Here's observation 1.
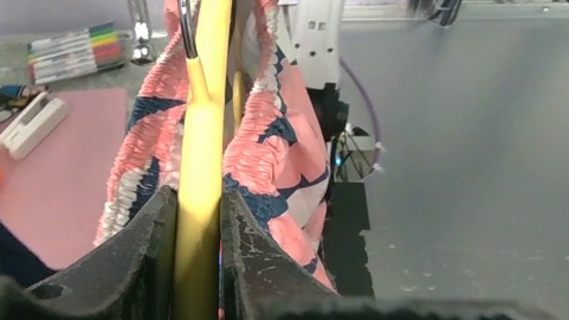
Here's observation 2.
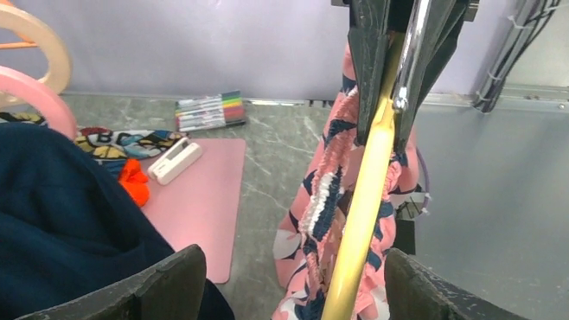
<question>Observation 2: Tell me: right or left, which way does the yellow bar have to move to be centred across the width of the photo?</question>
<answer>left</answer>
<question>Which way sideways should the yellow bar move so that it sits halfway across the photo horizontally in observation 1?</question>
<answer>right</answer>
